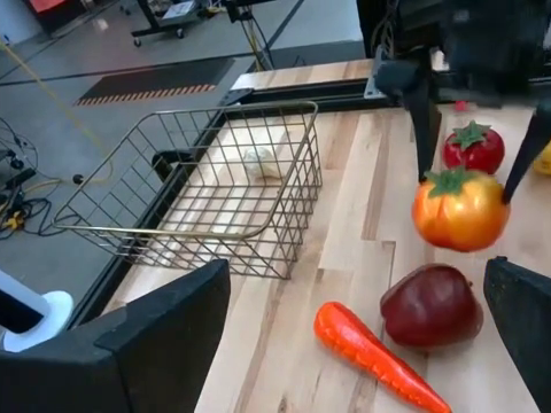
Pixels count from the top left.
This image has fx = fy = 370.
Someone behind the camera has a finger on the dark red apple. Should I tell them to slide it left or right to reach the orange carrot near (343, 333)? left
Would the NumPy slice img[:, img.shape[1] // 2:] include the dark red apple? yes
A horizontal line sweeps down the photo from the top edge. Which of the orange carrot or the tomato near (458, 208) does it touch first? the tomato
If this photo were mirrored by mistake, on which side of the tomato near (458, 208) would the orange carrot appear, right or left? right
